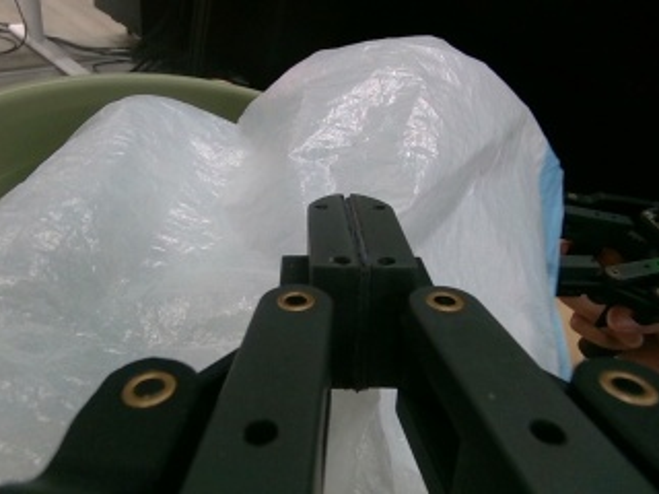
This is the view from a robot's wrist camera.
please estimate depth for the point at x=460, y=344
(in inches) ~2.6 in
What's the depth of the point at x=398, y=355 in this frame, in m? ~0.089 m
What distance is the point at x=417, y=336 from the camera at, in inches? ~2.9 in
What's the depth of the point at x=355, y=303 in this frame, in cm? ~8.8 cm
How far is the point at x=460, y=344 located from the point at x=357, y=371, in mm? ~30 mm
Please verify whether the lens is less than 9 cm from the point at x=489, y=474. Yes
